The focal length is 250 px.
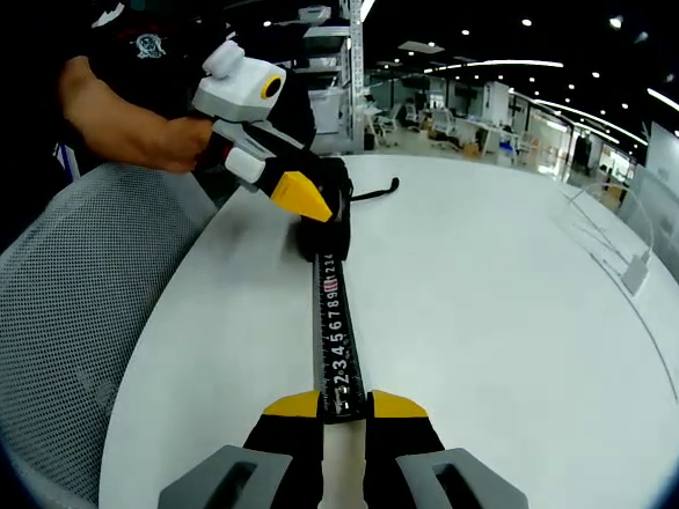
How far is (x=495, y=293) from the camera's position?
0.613 ft

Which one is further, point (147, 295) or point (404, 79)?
point (404, 79)

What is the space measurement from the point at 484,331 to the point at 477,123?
15.420 ft

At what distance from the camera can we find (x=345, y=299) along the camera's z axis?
0.579ft

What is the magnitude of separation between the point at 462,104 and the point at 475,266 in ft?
18.82

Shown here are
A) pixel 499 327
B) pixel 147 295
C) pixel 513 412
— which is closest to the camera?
pixel 513 412

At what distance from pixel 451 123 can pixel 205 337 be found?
481.3 cm

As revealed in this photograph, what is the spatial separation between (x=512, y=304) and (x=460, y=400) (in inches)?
4.26

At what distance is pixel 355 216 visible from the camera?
29.8cm

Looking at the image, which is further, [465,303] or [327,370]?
[465,303]

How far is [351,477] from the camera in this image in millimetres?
85

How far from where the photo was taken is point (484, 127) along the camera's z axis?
3.28 meters

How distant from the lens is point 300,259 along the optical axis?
23.3cm

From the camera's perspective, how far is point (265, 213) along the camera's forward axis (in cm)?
32.2

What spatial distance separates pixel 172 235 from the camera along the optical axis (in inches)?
10.62

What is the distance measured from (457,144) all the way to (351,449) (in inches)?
179.83

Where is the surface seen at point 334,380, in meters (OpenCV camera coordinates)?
(-0.003, 0.068, 0.120)

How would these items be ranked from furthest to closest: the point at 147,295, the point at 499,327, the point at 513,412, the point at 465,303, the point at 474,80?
the point at 474,80, the point at 147,295, the point at 465,303, the point at 499,327, the point at 513,412

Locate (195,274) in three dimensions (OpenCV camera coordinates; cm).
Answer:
(-14.8, 1.9, 22.1)

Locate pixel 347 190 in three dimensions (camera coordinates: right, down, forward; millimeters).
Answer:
(7, -58, 215)

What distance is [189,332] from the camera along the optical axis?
0.533 feet

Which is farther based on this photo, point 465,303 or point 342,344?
point 465,303

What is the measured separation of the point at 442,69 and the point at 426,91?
689mm
